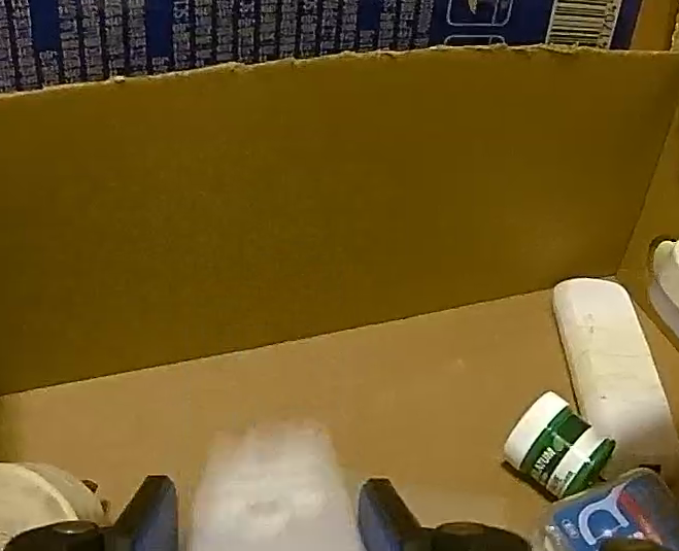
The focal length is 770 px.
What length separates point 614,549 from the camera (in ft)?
0.31

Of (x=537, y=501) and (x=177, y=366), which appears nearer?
(x=537, y=501)

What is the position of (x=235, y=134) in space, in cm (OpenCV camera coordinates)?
(-3.4, -4.7, 25.0)

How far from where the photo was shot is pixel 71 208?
243mm

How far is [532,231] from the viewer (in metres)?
0.34

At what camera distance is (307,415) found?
0.979 feet

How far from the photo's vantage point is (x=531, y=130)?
0.30 metres

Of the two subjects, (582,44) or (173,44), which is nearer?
(173,44)

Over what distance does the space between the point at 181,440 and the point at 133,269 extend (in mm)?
67

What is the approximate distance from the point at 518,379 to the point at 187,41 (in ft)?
0.64

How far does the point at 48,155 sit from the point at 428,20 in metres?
0.15

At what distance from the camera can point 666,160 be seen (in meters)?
0.34

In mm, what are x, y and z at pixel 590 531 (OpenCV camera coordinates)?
(83, 82, 232)

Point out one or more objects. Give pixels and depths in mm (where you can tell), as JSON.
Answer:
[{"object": "blue pack", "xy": [620, 525]}, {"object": "open cardboard box", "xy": [291, 191], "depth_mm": 274}, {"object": "green-white bottle", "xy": [558, 448], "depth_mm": 266}, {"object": "white case", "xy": [615, 376], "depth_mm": 312}]

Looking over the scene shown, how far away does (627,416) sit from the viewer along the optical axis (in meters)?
0.29

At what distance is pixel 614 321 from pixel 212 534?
25.6 centimetres

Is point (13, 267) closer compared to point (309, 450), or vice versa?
point (309, 450)

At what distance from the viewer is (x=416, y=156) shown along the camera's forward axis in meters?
0.28
